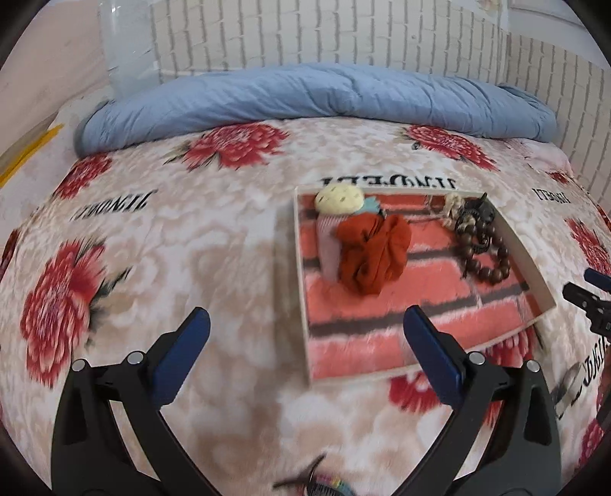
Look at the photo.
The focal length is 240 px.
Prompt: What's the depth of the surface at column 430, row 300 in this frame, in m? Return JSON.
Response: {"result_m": 0.22}

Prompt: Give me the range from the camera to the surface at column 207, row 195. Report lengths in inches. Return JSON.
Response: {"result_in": 14}

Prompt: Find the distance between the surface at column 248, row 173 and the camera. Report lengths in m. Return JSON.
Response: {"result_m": 0.40}

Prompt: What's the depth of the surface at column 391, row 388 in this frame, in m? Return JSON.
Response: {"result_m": 0.17}

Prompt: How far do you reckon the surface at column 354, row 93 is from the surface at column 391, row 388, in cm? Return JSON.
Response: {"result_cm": 68}

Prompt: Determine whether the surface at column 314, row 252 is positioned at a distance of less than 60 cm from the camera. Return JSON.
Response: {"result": true}

